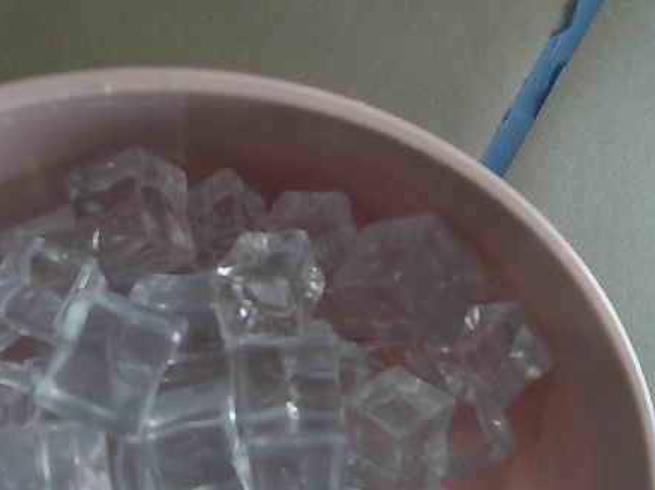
Input: To pick up the ice at x=116, y=345, how wide is it across in centimeters? No need to be exact.
Output: 2
Input: Please tell me the depth of the ice at x=116, y=345 as seen from the camera. Measure in centimeters. No need to be exact.
Output: 14
